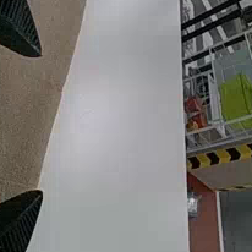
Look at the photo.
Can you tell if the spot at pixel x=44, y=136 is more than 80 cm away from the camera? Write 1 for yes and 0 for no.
0
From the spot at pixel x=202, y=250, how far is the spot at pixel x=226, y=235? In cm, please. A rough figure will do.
77
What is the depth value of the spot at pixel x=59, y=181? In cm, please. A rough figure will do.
36
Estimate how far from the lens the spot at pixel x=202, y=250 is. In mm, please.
2386
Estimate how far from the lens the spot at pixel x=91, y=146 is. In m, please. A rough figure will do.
0.43
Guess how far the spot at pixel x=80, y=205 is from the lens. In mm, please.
377
